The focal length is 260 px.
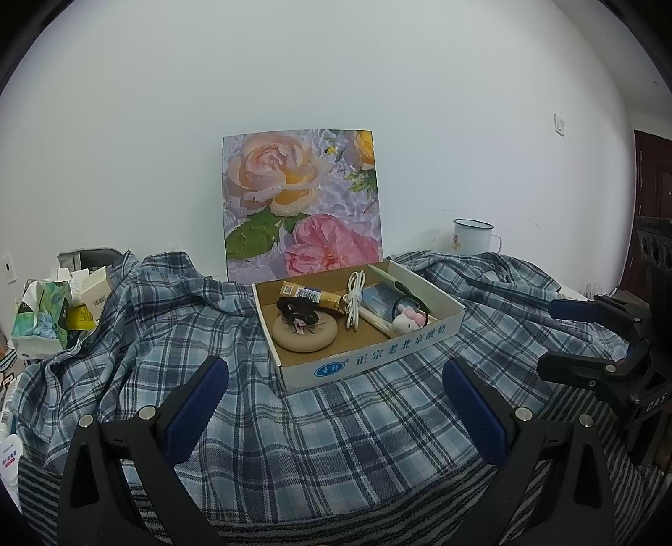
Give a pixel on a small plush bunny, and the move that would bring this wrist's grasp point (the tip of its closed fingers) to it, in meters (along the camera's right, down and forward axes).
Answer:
(410,321), offset (0.088, 0.011, 0.162)

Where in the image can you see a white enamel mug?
(471, 237)

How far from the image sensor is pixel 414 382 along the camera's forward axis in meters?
0.25

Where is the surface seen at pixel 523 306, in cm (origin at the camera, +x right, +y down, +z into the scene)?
(31.5, 3.9, 34.9)

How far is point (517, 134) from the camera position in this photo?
61.9 centimetres

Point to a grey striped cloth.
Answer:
(252,517)

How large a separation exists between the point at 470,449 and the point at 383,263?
1.096 feet

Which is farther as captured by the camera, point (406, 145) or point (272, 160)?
point (406, 145)

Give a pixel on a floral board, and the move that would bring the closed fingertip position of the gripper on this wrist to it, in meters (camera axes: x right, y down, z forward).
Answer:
(303,202), offset (-0.060, -0.184, 0.328)

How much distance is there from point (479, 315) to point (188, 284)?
17.51 inches

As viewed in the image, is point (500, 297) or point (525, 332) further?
point (500, 297)

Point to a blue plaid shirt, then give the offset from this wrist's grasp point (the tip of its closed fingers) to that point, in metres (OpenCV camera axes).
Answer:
(139, 319), offset (-0.297, 0.020, 0.174)

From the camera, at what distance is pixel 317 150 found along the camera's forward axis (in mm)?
450

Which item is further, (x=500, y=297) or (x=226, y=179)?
(x=226, y=179)

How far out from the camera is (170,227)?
1.521 feet

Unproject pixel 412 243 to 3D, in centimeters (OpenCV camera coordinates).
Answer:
(20.0, -10.3, 64.8)

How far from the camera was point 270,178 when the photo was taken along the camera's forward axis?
0.44 m

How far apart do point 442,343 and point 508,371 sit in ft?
0.31

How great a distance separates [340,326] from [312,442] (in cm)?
17.7

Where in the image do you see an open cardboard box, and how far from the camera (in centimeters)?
(378,357), 26.2 centimeters

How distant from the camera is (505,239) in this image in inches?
29.04

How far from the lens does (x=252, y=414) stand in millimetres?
196

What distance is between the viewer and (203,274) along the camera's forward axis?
1.718 feet
